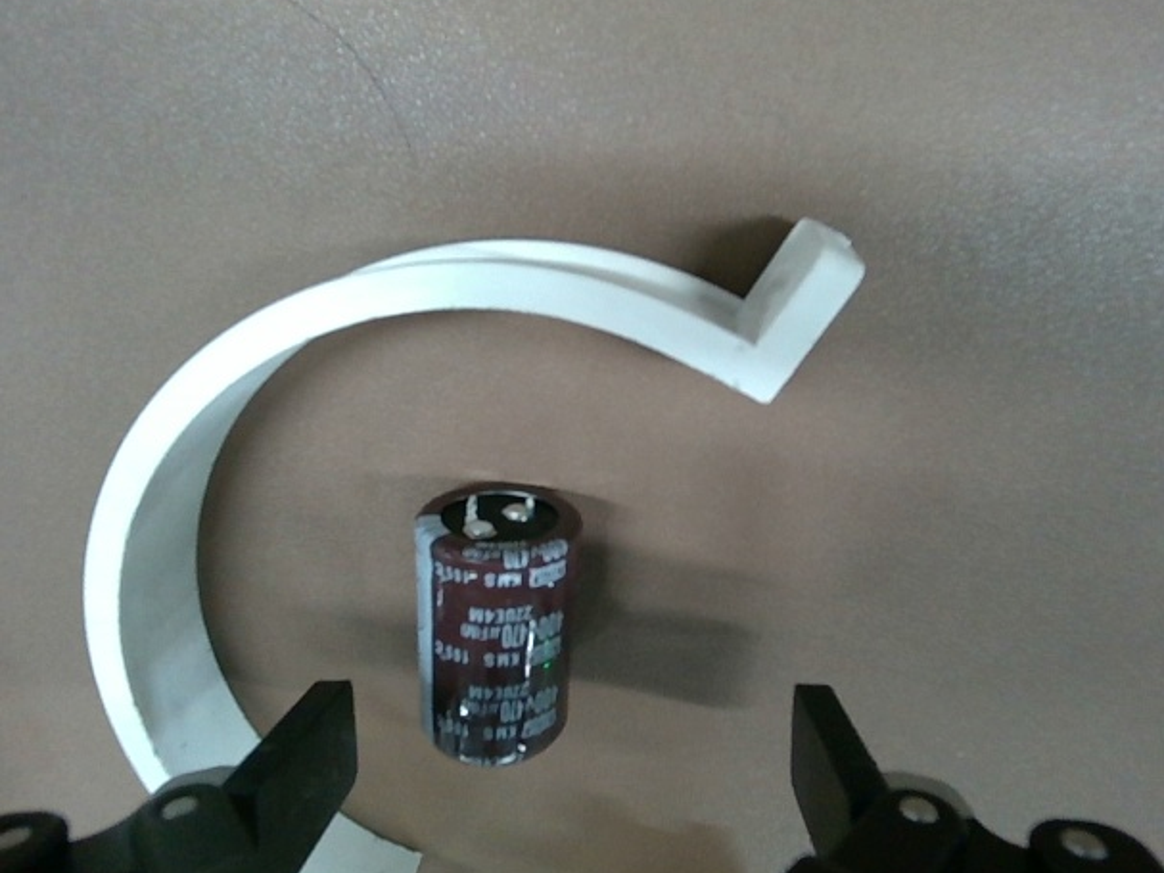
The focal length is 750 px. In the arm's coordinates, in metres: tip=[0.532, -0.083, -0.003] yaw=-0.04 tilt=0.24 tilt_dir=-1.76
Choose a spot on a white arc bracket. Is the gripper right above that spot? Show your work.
White arc bracket: pixel (173, 708)
Spot straight below the gripper: (574, 711)
Gap right in the picture ≈ -0.083 m
Gap up in the picture ≈ 0.013 m
Picture right, in the arm's axes = (cos(yaw), sin(yaw)) = (cos(-0.04), sin(-0.04)) = (0.999, -0.040)
Picture up, in the arm's axes = (-sin(yaw), cos(yaw)) = (0.040, 0.999)
Move = gap right × picture right + gap up × picture up = -0.083 × (0.999, -0.040) + 0.013 × (0.040, 0.999) = (-0.082, 0.016) m
New position = tip + move = (0.532, -0.083) + (-0.082, 0.016) = (0.450, -0.067) m
Distance to move = √((-0.082)² + 0.016²) = 0.084 m
Lined up (within 0.02 m)? 0.084 ≥ 0.02, so no
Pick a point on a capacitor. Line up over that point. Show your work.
Capacitor: pixel (495, 542)
Spot straight below the gripper: (574, 711)
Gap right in the picture ≈ -0.009 m
Gap up in the picture ≈ 0.056 m
Picture right, in the arm's axes = (cos(yaw), sin(yaw)) = (cos(-0.04), sin(-0.04)) = (0.999, -0.040)
Picture up, in the arm's axes = (-sin(yaw), cos(yaw)) = (0.040, 0.999)
Move = gap right × picture right + gap up × picture up = -0.009 × (0.999, -0.040) + 0.056 × (0.040, 0.999) = (-0.007, 0.056) m
New position = tip + move = (0.532, -0.083) + (-0.007, 0.056) = (0.525, -0.027) m
Distance to move = √((-0.007)² + 0.056²) = 0.056 m
Lined up before the move (within 0.02 m)? 0.056 ≥ 0.02, so no
